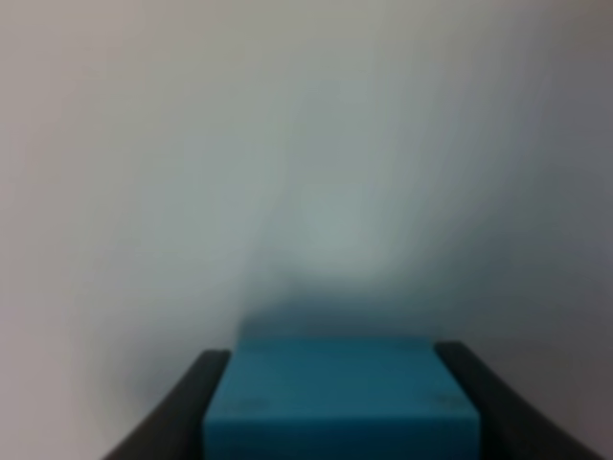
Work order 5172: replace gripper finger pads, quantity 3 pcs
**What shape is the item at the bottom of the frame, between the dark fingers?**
Boxy, like a block or cube

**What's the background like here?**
Plain, pale grey, very blurry surface

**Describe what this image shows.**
A close-up of a blue block held between two dark gripper fingers at the bottom edge, against a blurry pale grey background.

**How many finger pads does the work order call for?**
The work order calls for 3 pcs.

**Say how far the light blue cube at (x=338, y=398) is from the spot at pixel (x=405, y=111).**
~0.062 m

